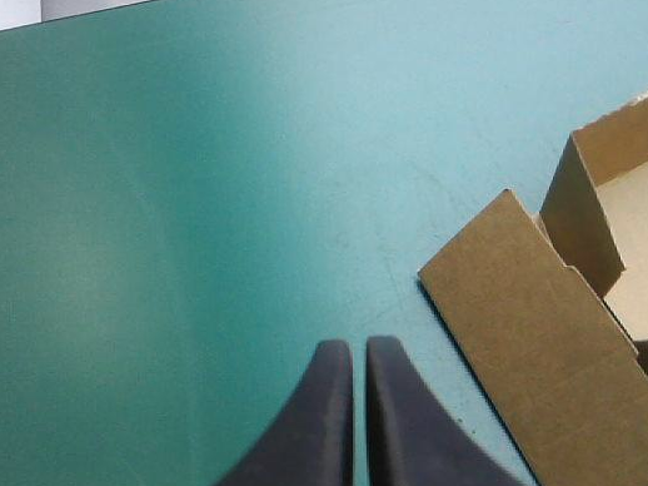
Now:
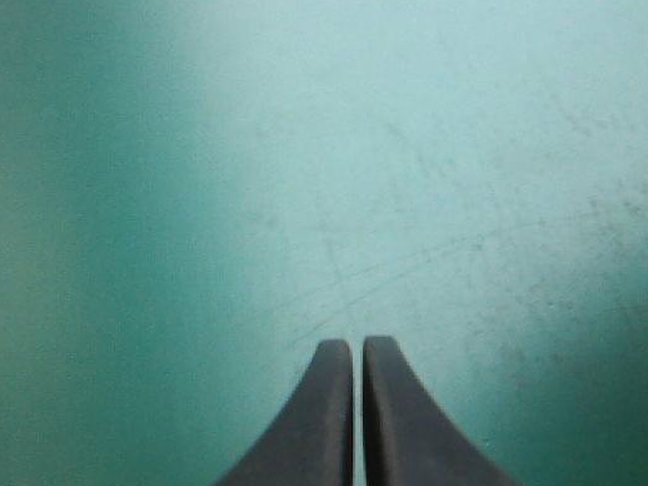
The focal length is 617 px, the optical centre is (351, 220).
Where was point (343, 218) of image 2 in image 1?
[395, 242]
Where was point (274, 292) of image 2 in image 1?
[348, 293]
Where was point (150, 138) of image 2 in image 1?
[264, 189]
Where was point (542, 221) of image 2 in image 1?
hidden
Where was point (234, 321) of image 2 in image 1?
[321, 312]
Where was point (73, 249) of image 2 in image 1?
[216, 265]
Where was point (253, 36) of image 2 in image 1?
[332, 114]
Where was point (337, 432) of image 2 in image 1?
on the gripper
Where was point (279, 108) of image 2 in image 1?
[351, 165]
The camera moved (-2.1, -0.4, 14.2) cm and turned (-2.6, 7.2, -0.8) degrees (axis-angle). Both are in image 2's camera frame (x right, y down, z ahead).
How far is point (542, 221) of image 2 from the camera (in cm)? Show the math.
In image 1: hidden, so can't triangulate
Depth ≈ 34.0 cm
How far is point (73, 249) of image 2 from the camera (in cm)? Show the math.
In image 1: (216, 265)
Lens distortion: small
With the camera's turn undone = (216, 265) rotated by (2.6, -7.2, 0.8) degrees = (132, 236)
Disparity in x = 132 − 73 = 59 px
Pixels from centre = 132 − 351 = -219 px
Depth = (focal length × move right − pixels from centre × move ahead) / disparity = (617 × (-2.1) − (-219) × 14.2) / 59 = (-1295.7 − (-3109.8)) / 59 = 1814.1 / 59 = 30.7 cm
